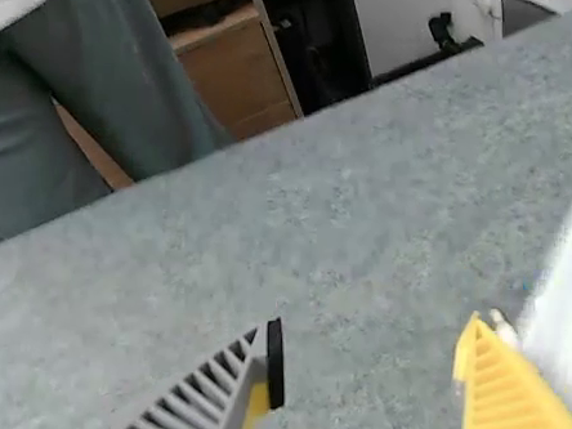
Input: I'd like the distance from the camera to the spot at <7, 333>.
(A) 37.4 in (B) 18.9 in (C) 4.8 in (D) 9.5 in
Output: B
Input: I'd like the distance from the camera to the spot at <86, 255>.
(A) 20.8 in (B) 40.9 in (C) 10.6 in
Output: A
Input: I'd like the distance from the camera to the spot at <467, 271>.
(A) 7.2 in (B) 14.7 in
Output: B
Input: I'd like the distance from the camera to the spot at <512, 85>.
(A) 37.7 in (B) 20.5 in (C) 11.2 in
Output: B
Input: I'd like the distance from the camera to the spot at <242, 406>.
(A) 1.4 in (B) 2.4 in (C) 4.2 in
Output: C
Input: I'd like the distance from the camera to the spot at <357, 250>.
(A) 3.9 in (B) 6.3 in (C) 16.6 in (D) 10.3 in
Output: C
